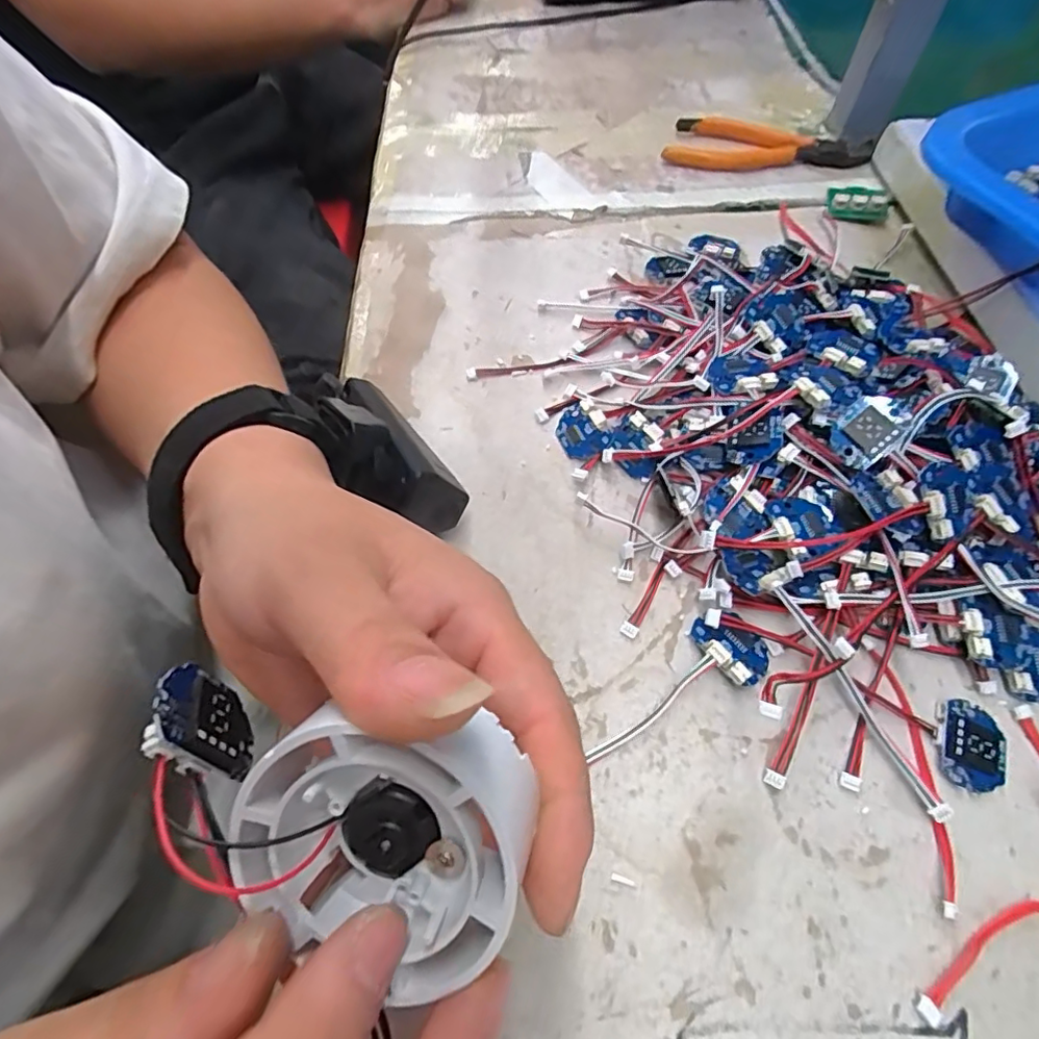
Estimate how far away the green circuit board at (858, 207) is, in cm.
34.9
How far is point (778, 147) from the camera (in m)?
0.378
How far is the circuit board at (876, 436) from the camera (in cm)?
22.6
